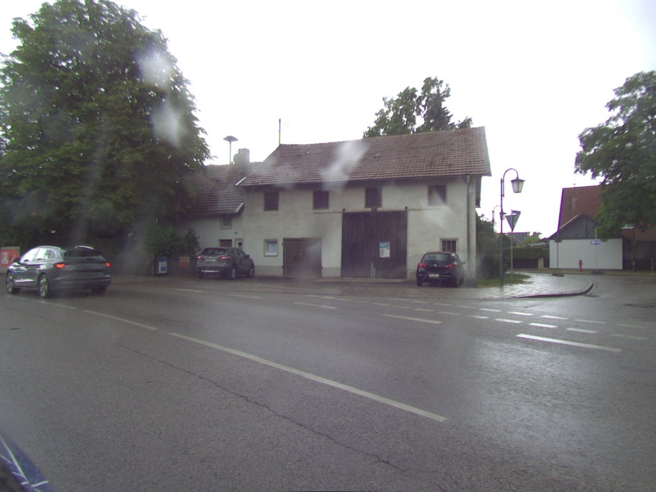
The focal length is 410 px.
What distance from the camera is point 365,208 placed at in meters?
22.4

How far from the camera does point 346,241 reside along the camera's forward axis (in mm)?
22683

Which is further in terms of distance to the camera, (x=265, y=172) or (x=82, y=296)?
(x=265, y=172)

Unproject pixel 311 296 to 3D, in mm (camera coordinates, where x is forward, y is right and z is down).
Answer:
(13045, -516, 1552)

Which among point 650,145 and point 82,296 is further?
point 650,145

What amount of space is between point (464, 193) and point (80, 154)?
18.9 metres

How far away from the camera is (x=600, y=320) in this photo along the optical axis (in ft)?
27.1

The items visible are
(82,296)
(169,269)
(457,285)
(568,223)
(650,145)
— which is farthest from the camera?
(568,223)

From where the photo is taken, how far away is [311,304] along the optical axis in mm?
10940

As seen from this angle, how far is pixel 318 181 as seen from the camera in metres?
22.6

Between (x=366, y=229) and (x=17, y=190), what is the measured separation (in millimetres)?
17386

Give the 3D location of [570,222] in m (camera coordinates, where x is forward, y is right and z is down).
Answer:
(44.52, 26.48, -2.47)

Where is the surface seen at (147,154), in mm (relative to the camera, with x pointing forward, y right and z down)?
(19841, -8713, -4293)

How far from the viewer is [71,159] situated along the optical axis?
834 inches

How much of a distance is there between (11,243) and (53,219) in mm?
6940

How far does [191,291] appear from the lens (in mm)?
14999

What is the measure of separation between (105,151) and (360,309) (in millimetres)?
15837

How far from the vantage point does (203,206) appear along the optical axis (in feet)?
85.4

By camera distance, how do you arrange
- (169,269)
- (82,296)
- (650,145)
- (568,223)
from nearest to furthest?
(82,296), (169,269), (650,145), (568,223)

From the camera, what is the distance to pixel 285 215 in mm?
23930

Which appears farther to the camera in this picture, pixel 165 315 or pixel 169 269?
pixel 169 269

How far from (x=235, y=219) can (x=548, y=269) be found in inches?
1185

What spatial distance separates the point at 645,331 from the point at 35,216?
80.4ft
